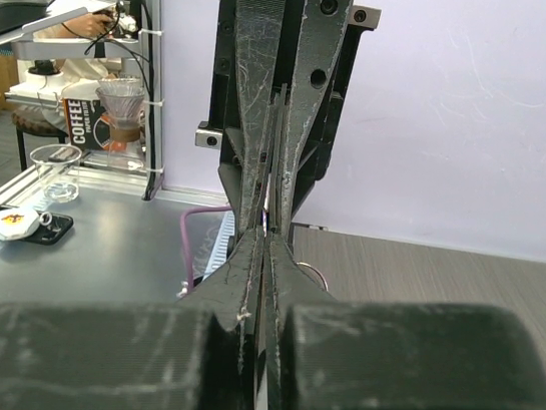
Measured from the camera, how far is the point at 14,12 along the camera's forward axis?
0.45 meters

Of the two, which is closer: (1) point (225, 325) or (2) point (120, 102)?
(1) point (225, 325)

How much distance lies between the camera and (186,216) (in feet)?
2.55

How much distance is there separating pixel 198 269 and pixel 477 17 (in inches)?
24.86

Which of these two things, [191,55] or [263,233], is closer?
[263,233]

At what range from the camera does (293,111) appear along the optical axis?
0.17 m

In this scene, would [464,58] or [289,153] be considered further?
[464,58]

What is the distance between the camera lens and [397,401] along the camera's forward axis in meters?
0.03

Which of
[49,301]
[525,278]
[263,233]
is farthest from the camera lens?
[525,278]

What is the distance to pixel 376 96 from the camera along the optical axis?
2.405 ft

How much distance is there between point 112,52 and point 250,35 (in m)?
0.63

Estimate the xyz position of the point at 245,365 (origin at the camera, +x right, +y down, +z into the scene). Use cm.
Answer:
(-0.4, 2.5, 6.2)

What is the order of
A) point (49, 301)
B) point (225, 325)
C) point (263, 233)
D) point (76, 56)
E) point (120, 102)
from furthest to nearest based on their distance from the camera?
1. point (120, 102)
2. point (76, 56)
3. point (49, 301)
4. point (263, 233)
5. point (225, 325)

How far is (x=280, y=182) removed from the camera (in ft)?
0.52

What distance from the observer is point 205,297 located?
0.279 ft

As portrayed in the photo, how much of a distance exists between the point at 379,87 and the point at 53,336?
2.495 ft

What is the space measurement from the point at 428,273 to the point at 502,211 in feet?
0.82

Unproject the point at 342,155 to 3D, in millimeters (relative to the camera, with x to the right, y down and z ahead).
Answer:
(141, -100, 799)

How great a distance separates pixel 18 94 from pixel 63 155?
1.496 feet

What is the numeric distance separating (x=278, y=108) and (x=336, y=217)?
71.6 cm

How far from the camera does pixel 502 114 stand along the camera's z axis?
2.395 feet

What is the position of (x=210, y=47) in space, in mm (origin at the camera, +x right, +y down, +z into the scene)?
(-115, -292, 716)

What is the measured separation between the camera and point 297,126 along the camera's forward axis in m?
0.17
